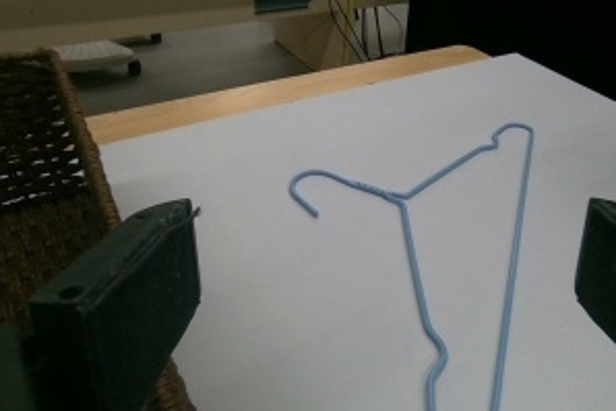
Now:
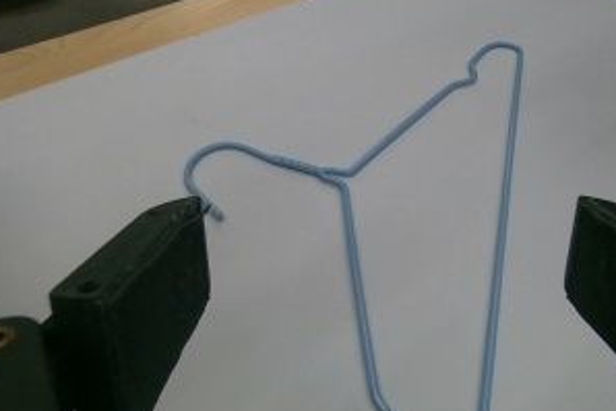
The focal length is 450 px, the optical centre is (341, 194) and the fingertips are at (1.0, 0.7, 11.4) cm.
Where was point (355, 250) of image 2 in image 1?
[411, 244]
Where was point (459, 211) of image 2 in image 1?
[486, 228]
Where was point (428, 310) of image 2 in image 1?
[464, 285]
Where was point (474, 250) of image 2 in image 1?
[497, 253]
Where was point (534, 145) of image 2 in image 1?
[542, 191]
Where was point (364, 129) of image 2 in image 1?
[416, 170]
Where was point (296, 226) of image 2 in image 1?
[369, 225]
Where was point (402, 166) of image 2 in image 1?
[444, 196]
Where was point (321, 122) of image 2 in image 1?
[384, 164]
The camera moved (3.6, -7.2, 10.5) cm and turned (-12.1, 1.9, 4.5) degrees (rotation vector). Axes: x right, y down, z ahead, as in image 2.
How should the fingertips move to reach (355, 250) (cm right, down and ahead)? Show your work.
In image 1: (411, 244)
Lens distortion: small
Without the rotation = (411, 244) rotated by (12.1, -1.9, -4.5) degrees = (396, 144)
Shift in y = 144 − 250 = -106 px
Pixels from centre = 144 − 194 = -50 px
Depth = (focal length × move down − pixels from centre × move ahead) ÷ shift = (450 × (-7.2) − (-50) × 10.5) ÷ (-106) = (-3240 − (-525)) ÷ (-106) = -2715 ÷ (-106) = 25.6 cm
Right of the camera = (x − centre x) × depth ÷ focal length = (355 − 341) × 25.6 ÷ 450 = 0.8 cm
Down from the camera = (y − centre y) × depth ÷ focal length = (250 − 194) × 25.6 ÷ 450 = 3.2 cm
Offset = (right, down, depth) − fingertips = (0.8, 3.2, 25.6) − (1.0, 0.7, 11.4) = (-0.2, 2.5, 14.2) cm
Between the fingers? no
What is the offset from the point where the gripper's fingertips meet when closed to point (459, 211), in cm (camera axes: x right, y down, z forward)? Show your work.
In image 1: (486, 228)
Lens distortion: small
Without the rotation = (486, 228) rotated by (12.1, -1.9, -4.5) degrees = (469, 122)
Shift in y = 122 − 211 = -89 px
Pixels from centre = 122 − 194 = -72 px
Depth = (focal length × move down − pixels from centre × move ahead) ÷ shift = (450 × (-7.2) − (-72) × 10.5) ÷ (-89) = (-3240 − (-756)) ÷ (-89) = -2484 ÷ (-89) = 27.9 cm
Right of the camera = (x − centre x) × depth ÷ focal length = (459 − 341) × 27.9 ÷ 450 = 7.3 cm
Down from the camera = (y − centre y) × depth ÷ focal length = (211 − 194) × 27.9 ÷ 450 = 1.1 cm
Offset = (right, down, depth) − fingertips = (7.3, 1.1, 27.9) − (1.0, 0.7, 11.4) = (6.3, 0.4, 16.5) cm
Between the fingers? no
